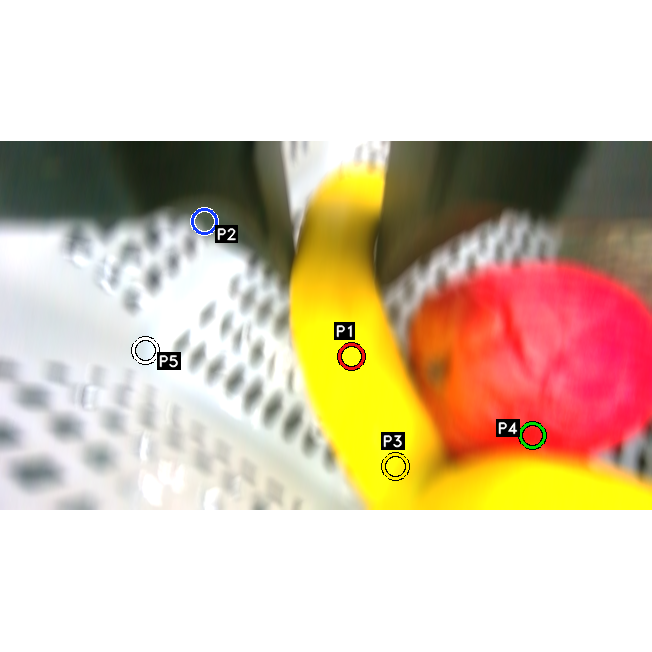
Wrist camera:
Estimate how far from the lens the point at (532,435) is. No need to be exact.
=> Approximately 9 centimetres.
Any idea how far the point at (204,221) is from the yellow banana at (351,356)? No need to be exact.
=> It's about 5 centimetres.
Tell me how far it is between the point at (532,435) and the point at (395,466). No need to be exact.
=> Around 4 centimetres.
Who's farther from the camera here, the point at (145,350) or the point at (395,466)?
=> My answer is the point at (145,350).
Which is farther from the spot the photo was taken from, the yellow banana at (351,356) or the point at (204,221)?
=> The yellow banana at (351,356), I'd say.
